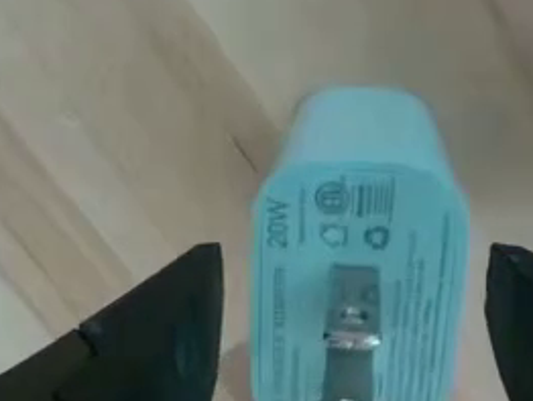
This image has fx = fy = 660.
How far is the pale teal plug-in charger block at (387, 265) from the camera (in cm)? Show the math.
Physical size ≈ 2.7 cm
Edge pixels: (252, 260), (464, 269)
Size in pixels = √((464 - 252)² + (269 - 260)²) = 212 px
Depth = focal length × physical size / size in pixels = 660 × 2.7 / 212 = 8.4 cm
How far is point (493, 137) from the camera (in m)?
0.12
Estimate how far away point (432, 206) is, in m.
0.08
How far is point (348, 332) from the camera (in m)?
0.08
